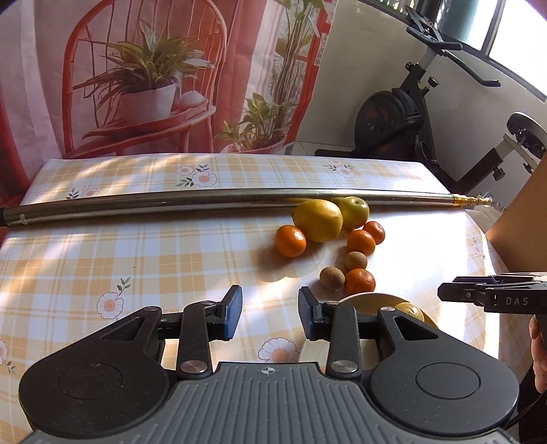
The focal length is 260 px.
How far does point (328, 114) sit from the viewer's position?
140.0 cm

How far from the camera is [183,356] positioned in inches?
2.54

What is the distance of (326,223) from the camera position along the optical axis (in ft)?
0.99

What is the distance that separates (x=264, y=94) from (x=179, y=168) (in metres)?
0.54

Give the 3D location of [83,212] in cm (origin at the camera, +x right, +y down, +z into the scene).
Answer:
(-23.9, -2.4, 26.8)

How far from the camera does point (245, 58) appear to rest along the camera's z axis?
607 millimetres

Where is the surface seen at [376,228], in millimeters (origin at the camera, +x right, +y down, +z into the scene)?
(149, -4, 334)

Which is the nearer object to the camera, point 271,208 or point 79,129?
point 271,208

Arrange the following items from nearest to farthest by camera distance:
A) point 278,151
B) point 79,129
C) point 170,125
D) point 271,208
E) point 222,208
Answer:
1. point 222,208
2. point 271,208
3. point 79,129
4. point 170,125
5. point 278,151

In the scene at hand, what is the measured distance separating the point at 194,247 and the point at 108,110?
391 mm

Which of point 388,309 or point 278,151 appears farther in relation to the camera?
point 278,151

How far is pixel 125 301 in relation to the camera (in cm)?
22.7

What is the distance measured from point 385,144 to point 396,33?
2.429ft

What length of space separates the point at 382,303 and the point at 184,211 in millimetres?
270

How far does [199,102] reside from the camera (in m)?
0.60

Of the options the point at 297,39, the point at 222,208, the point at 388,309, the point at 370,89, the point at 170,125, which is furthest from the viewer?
the point at 370,89

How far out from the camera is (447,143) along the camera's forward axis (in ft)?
3.48

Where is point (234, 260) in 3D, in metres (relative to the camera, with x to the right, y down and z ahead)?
(-0.039, 0.033, 0.291)

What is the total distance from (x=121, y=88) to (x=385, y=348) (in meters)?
0.58

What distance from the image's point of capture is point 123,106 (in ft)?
1.44

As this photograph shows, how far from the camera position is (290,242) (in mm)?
289

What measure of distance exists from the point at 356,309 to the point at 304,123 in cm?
140.5

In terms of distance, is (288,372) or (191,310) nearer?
(288,372)
